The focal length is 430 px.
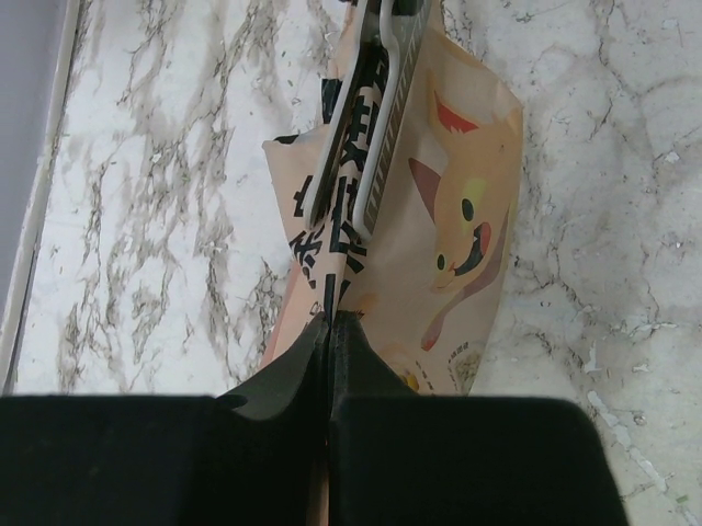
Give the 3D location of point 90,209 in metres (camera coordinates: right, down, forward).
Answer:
(-0.268, -0.060, 0.431)

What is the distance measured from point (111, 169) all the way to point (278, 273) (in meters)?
0.223

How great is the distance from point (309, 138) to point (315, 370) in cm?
10.2

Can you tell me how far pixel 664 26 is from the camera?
0.259 meters

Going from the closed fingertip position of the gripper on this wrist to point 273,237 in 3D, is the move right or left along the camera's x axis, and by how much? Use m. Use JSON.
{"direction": "left", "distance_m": 0.059}

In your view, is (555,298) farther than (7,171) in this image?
No

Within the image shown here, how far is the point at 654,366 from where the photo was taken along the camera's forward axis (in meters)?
0.247

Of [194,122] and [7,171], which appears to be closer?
[194,122]

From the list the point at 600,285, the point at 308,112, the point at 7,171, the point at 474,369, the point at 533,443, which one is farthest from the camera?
the point at 7,171

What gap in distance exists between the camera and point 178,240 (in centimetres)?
38.5

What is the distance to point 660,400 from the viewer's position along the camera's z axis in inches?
9.64

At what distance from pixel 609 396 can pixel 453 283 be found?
14.2 cm

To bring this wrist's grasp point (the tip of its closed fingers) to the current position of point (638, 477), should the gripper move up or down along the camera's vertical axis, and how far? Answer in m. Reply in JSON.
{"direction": "down", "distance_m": 0.102}

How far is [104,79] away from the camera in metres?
0.439

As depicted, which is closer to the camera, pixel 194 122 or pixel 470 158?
pixel 470 158

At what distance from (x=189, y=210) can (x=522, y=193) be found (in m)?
0.277

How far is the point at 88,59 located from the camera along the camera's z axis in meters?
0.451

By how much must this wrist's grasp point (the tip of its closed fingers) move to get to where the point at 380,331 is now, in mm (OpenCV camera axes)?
(17, 6, 18)

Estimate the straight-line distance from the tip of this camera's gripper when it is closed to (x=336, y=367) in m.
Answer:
0.055

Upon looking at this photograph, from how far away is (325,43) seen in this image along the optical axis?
0.344m

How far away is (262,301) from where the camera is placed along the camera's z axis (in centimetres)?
34.8

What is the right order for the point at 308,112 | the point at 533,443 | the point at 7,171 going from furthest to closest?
1. the point at 7,171
2. the point at 308,112
3. the point at 533,443

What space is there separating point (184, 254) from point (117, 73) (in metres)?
0.213

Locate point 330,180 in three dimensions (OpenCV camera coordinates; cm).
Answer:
(-0.8, -2.9, 14.0)

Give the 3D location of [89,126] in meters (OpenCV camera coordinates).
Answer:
(-0.276, -0.148, 0.442)

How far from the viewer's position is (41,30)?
465 mm

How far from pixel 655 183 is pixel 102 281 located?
1.511 ft
